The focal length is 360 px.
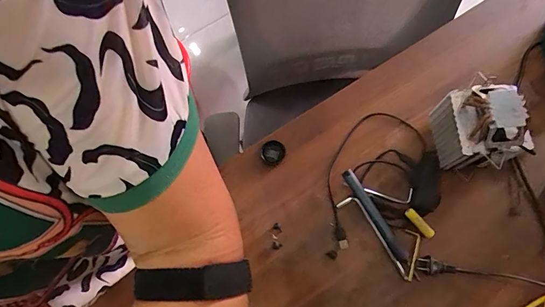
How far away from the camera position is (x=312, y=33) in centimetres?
78.1

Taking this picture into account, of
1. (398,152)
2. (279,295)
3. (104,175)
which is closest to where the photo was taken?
(104,175)

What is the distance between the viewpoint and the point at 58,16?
149mm

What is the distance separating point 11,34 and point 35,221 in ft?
0.35

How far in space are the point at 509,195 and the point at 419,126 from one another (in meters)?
0.17

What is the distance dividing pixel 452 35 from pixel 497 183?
27.4cm

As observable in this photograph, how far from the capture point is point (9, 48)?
0.477ft

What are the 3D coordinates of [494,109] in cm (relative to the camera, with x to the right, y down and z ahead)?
(28.6, -5.7, 46.9)

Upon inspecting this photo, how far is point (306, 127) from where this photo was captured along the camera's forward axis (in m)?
0.60

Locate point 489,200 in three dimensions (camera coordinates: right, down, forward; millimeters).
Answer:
(340, 73, 571)

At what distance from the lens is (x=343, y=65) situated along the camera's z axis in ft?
2.79

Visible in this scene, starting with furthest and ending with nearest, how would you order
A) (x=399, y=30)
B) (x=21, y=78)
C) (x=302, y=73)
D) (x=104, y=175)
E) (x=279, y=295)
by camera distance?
(x=302, y=73) > (x=399, y=30) > (x=279, y=295) > (x=104, y=175) > (x=21, y=78)

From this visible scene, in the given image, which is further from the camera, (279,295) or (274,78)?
(274,78)

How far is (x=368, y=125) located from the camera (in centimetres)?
59.8

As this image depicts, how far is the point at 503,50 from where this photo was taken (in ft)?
2.10

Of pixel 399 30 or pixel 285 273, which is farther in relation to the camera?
pixel 399 30

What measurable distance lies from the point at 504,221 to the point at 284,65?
52.8 cm

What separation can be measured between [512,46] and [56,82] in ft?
2.39

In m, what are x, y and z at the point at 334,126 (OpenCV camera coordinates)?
(0.102, -0.044, 0.597)

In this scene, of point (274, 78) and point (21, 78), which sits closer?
point (21, 78)

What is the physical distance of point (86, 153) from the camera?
7.26 inches

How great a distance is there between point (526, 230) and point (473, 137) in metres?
0.19

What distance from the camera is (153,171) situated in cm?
20.6
